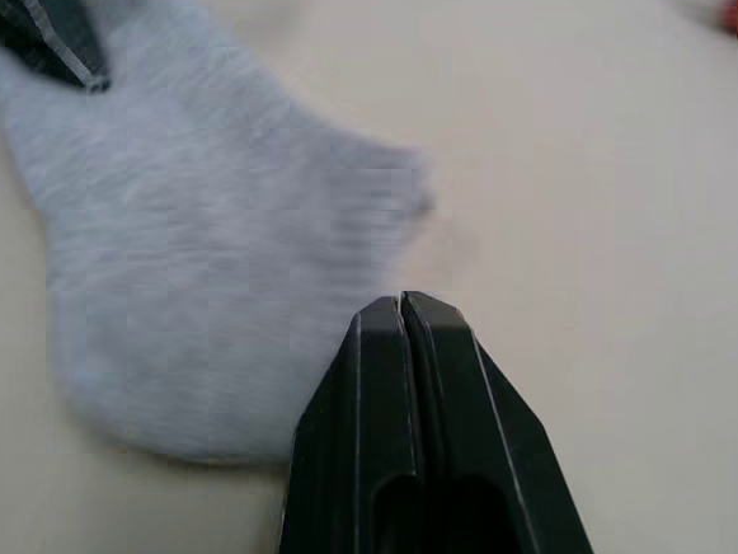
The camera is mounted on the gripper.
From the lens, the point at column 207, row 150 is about 12.9 centimeters away.
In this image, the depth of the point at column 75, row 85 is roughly 14.8 centimeters.
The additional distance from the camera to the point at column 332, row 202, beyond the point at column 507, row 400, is 4.8 centimeters.
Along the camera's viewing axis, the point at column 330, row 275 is 10.2 centimeters out.
